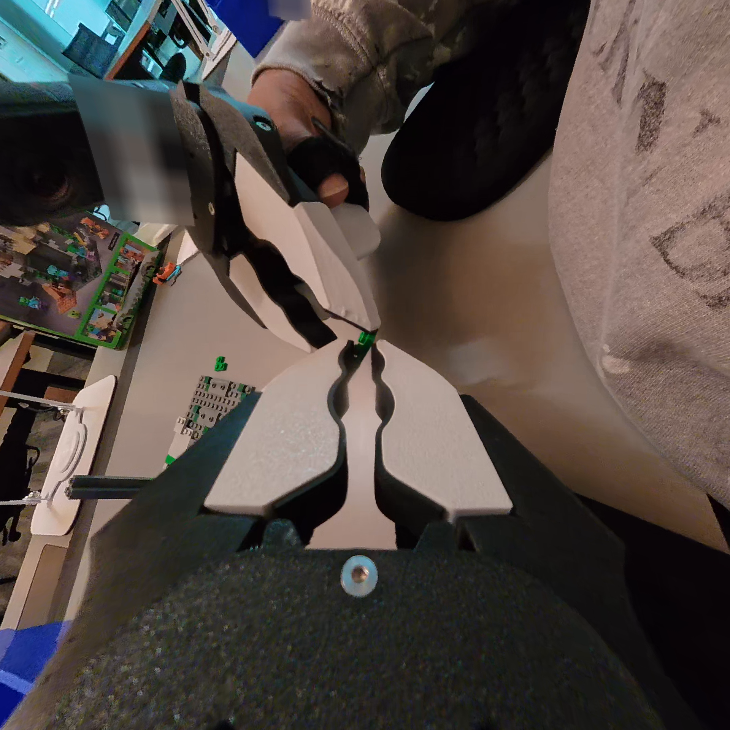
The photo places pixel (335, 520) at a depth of 0.202 meters.
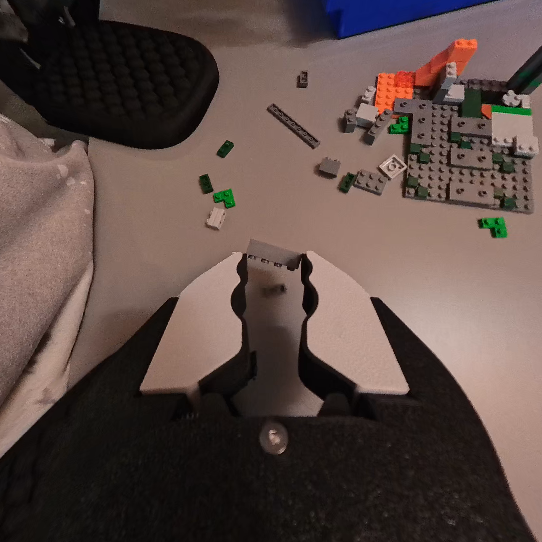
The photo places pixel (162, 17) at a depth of 0.272 meters.
